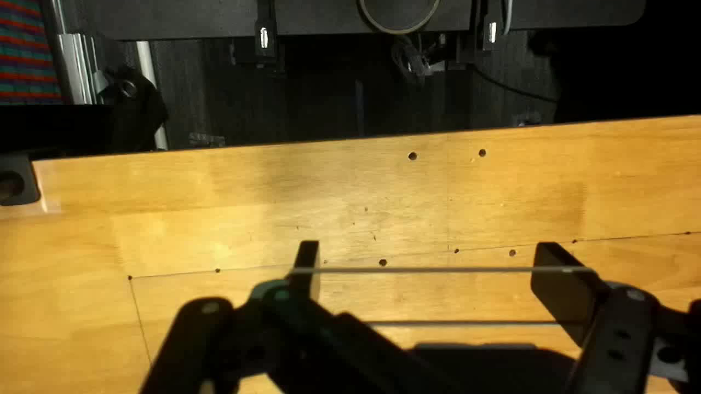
Query: Between the spot at (402, 103) and the spot at (178, 179), what's closest to the camera?
Result: the spot at (178, 179)
Query: What distance separates the spot at (122, 353) from the camera in centimeters?
Result: 45.9 centimeters
Query: Can you tell how far the spot at (228, 113) is from the camera in centimeters?
Result: 116.4 centimeters
Query: Estimate the camera's range to the spot at (533, 238). (in centimeters)
Result: 45.8 centimeters
Query: What's the z-distance of the spot at (452, 90) from the camera in centimeters?
Result: 117.7 centimeters
Query: Depth estimate for the spot at (534, 70), please. (in centimeters)
Result: 116.7 centimeters
